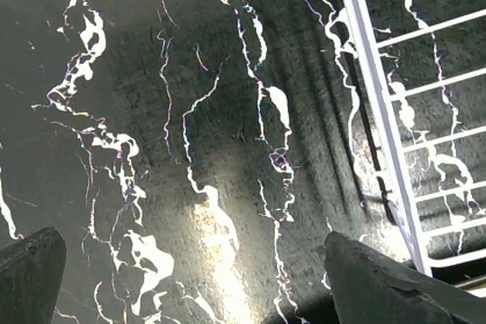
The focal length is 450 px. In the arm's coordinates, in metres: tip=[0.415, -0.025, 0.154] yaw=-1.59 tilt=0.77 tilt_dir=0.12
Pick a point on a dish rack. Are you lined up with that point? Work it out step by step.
Dish rack: at (423, 230)
Where the gripper would land if lowered straight down: (229, 189)
Gap right in the picture ≈ 0.119 m
Gap up in the picture ≈ -0.023 m
Picture right, in the arm's axes = (cos(yaw), sin(yaw)) = (cos(-1.59), sin(-1.59)) = (-0.019, -1.000)
Picture up, in the arm's axes = (-sin(yaw), cos(yaw)) = (1.000, -0.019)
Move = gap right × picture right + gap up × picture up = 0.119 × (-0.019, -1.000) + (-0.023) × (1.000, -0.019) = (-0.025, -0.119) m
Goal = tip + move = (0.415, -0.025) + (-0.025, -0.119) = (0.390, -0.144) m
Distance to move = √((-0.025)² + (-0.119)²) = 0.122 m
Lined up (within 0.02 m)? 0.122 ≥ 0.02, so no
